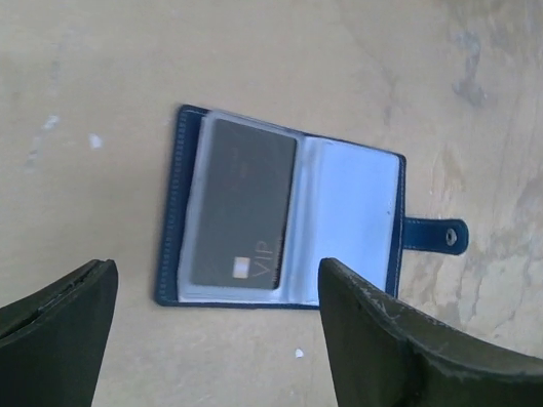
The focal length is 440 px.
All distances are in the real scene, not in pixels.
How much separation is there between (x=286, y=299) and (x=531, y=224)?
23.4 centimetres

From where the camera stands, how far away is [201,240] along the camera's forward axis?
22.1 cm

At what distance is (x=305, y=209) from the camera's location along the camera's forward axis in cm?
25.2

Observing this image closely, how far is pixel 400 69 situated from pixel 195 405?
9.67 inches

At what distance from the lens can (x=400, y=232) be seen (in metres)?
0.291

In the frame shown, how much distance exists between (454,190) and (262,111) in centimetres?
16.1

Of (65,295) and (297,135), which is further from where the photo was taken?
(297,135)

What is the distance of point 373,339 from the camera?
0.093 m

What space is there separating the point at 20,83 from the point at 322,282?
0.161 meters

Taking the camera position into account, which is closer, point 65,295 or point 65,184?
point 65,295

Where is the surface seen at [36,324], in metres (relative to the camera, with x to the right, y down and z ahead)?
(-0.047, 0.024, 0.085)

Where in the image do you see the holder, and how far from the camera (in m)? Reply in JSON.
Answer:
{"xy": [356, 213], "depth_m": 0.269}

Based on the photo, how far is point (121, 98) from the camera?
21.4 cm

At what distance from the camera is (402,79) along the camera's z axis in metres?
0.304

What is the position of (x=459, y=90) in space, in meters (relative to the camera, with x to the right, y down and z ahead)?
(0.136, -0.083, 0.330)

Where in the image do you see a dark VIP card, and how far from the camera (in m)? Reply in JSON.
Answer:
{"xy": [239, 215], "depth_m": 0.232}

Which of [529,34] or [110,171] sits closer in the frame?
[110,171]

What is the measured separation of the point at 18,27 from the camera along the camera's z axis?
19.2 centimetres

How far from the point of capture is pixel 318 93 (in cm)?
27.1
